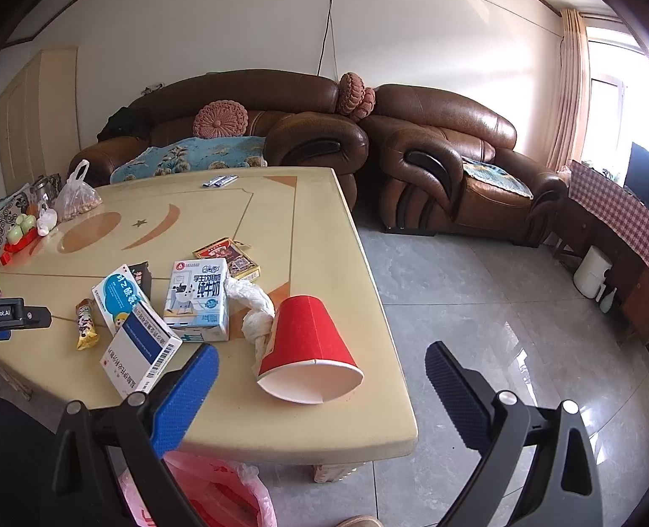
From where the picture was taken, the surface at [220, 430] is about 177mm away.
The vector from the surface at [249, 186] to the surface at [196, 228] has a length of 229mm.
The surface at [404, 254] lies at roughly 1278mm from the camera.
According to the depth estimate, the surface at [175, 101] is 1364mm from the camera.
